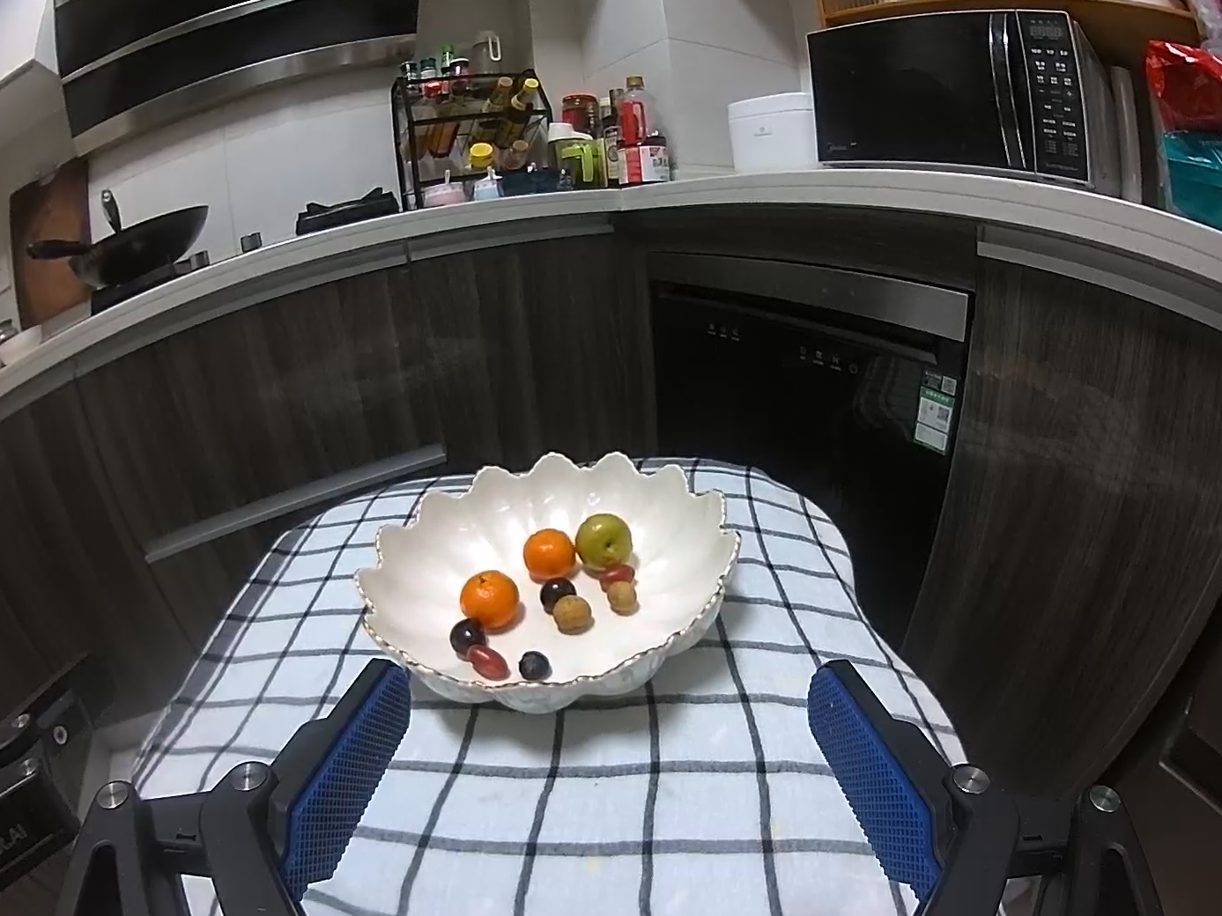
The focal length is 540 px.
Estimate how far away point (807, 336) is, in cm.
62.6
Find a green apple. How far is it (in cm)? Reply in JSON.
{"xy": [603, 539], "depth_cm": 43.1}
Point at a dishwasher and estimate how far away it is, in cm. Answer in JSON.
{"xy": [813, 376], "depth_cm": 64.0}
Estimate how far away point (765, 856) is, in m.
0.226
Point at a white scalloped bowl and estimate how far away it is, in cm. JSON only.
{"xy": [686, 555], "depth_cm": 42.8}
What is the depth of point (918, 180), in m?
0.374
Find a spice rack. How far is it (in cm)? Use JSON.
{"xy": [417, 101], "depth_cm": 87.1}
